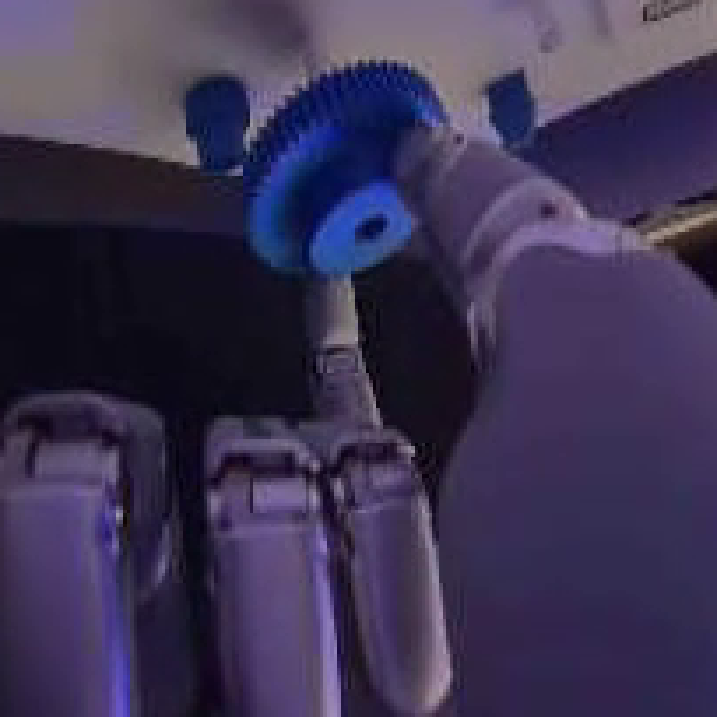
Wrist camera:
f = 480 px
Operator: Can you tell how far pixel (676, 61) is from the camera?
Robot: 0.184 m
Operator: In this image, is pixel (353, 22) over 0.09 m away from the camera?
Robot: yes
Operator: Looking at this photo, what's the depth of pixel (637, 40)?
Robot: 0.164 m
